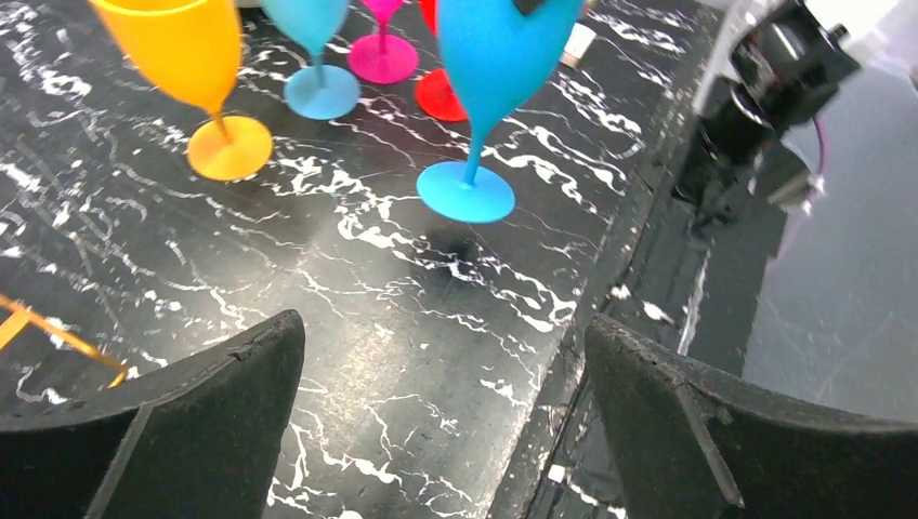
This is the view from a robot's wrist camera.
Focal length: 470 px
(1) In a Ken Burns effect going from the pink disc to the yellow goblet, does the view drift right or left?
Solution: left
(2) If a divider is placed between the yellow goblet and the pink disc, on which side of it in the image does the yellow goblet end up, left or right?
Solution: left
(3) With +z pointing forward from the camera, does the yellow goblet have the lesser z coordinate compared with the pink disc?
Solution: yes
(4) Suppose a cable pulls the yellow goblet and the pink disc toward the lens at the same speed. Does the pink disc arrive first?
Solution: no
